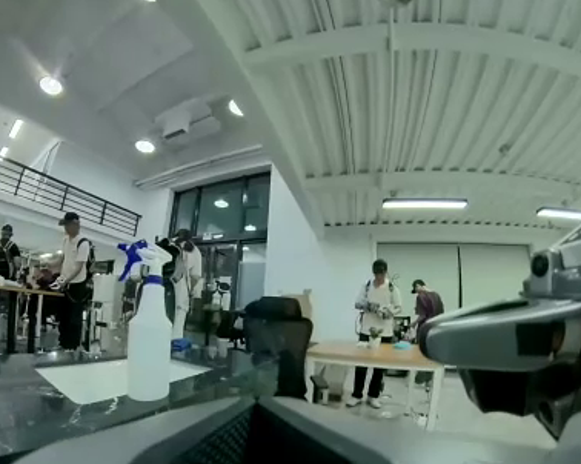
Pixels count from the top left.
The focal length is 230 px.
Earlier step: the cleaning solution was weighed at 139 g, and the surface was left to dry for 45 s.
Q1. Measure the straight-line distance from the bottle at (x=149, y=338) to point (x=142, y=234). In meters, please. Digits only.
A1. 6.42

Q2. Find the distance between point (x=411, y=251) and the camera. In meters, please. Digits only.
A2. 4.12

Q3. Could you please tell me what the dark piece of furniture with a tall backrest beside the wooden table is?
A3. An office chair.

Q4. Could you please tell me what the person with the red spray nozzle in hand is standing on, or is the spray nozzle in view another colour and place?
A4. The nozzle is blue, on a bottle on the counter.

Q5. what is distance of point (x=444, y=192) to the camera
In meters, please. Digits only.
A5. 2.98

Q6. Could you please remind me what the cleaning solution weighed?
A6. 139 g

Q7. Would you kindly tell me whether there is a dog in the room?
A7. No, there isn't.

